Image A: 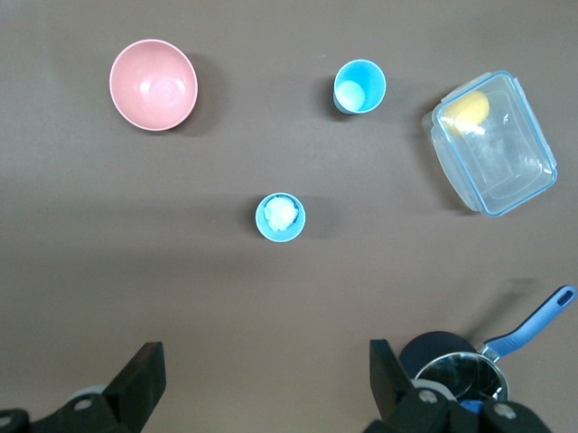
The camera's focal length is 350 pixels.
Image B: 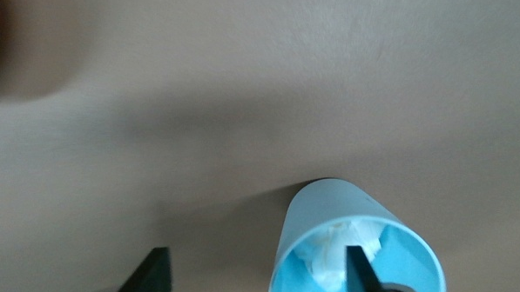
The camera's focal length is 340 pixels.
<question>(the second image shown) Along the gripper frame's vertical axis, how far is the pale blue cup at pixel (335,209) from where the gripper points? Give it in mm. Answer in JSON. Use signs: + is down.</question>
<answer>{"down_mm": -23}</answer>
